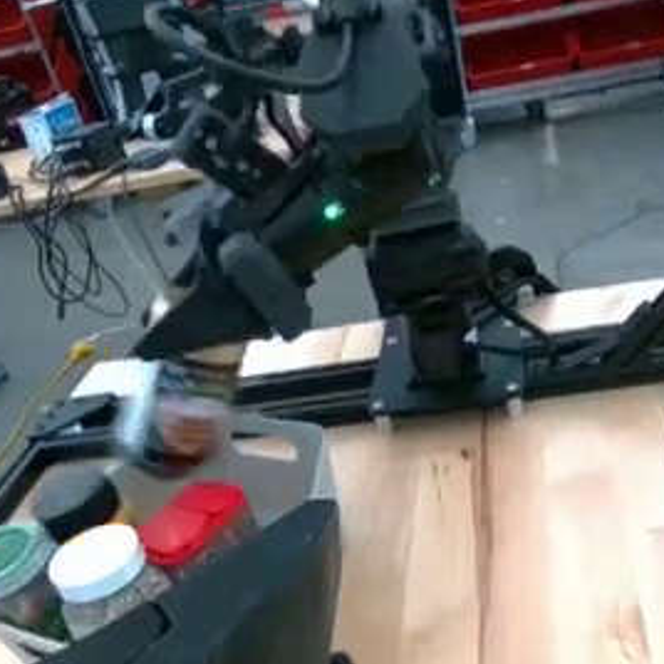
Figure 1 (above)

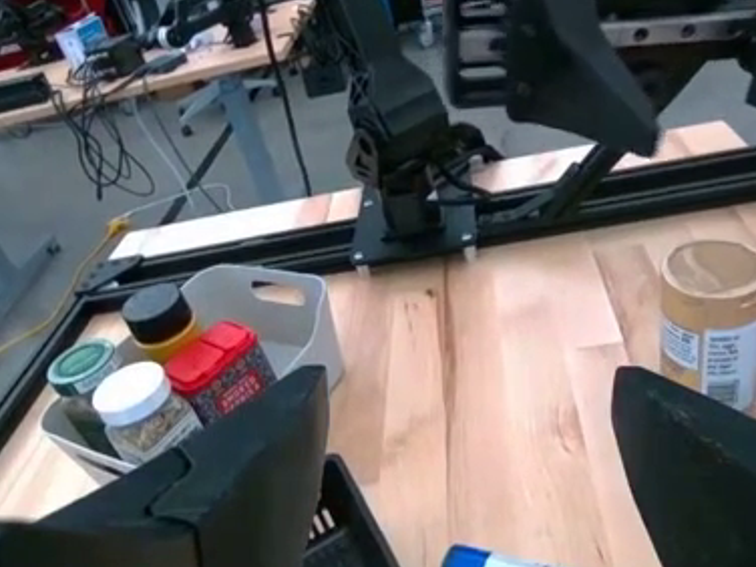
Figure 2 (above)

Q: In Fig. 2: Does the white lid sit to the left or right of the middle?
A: Left
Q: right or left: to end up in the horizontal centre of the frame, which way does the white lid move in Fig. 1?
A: Right
